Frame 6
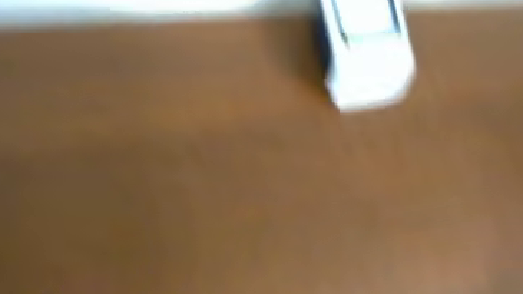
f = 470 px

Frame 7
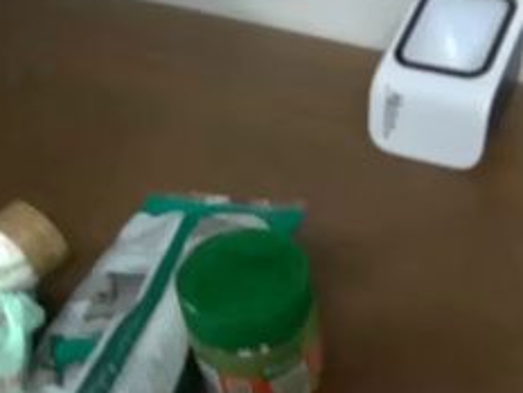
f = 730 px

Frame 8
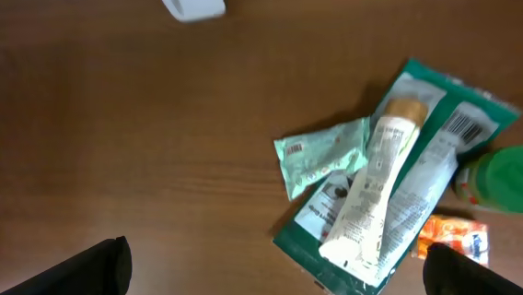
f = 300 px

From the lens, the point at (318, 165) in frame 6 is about 477 mm away.
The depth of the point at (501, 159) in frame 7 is 537 mm.
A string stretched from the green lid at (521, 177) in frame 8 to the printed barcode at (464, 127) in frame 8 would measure 77 mm.
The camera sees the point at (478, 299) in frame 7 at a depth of 437 mm.
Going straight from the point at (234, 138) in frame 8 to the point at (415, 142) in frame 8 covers 246 mm.
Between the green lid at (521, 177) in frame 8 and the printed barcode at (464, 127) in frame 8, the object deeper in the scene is the printed barcode.
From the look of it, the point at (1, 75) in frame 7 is 748 mm from the camera.
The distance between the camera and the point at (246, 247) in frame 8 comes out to 415 mm.
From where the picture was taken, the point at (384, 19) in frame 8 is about 426 mm away.
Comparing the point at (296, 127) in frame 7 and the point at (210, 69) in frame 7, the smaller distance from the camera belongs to the point at (296, 127) in frame 7.
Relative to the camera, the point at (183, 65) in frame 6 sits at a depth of 505 mm.
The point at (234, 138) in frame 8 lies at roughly 449 mm from the camera.
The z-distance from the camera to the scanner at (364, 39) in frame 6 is 473 mm.
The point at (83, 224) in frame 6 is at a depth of 422 mm.
